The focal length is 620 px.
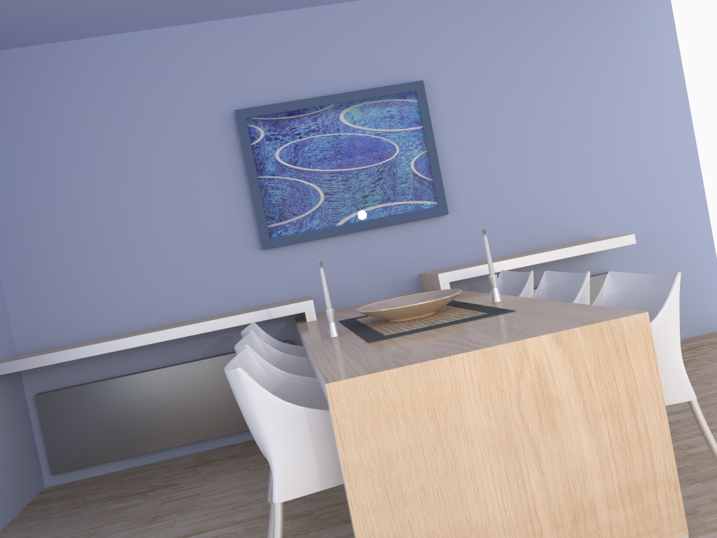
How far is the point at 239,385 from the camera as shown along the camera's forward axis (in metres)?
1.92

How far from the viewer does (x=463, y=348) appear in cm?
187

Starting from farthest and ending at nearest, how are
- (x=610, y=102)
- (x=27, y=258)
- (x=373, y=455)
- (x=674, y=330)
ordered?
(x=610, y=102), (x=27, y=258), (x=674, y=330), (x=373, y=455)

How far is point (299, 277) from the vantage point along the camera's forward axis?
13.3 feet

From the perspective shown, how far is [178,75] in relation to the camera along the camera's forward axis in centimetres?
396

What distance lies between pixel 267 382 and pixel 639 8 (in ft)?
12.7

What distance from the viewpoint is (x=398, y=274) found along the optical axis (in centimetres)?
416

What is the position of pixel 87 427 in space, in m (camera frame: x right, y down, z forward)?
(-1.66, 0.97, 3.81)

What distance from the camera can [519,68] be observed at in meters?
4.28

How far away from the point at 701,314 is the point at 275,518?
3785mm

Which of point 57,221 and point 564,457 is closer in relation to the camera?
point 564,457

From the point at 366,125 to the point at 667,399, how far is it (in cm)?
261

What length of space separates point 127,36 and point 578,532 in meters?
3.71

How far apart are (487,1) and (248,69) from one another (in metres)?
1.70

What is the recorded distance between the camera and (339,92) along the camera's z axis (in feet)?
13.5

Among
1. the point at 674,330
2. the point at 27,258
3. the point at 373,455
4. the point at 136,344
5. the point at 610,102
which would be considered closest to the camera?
the point at 373,455

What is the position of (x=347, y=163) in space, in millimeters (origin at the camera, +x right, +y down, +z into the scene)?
(-71, -686, 4044)

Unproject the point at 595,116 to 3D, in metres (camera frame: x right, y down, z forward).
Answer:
(1.66, -1.07, 4.36)

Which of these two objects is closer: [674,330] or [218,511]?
[674,330]

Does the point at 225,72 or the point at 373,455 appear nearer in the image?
the point at 373,455

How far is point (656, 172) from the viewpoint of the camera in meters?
4.42

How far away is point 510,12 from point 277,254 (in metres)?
2.31

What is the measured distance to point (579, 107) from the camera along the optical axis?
4.34 m
